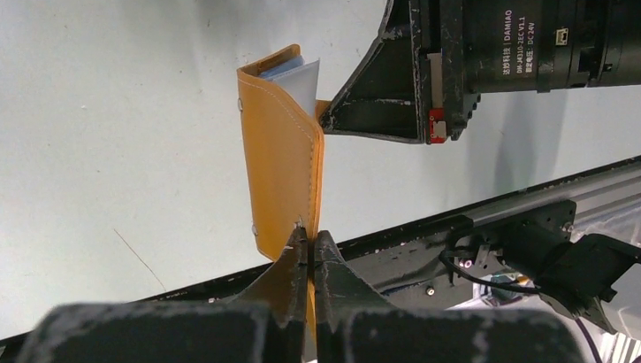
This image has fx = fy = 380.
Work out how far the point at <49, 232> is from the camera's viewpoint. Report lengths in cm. ~29.1 centimeters.
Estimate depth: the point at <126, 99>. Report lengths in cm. ~28.3 centimeters.
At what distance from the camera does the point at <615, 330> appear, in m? ~0.347 meters.
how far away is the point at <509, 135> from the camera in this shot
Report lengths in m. ~0.436 meters.
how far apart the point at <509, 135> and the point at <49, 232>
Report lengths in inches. ~18.2 inches.
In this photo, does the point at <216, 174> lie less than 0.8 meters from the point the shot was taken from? Yes.
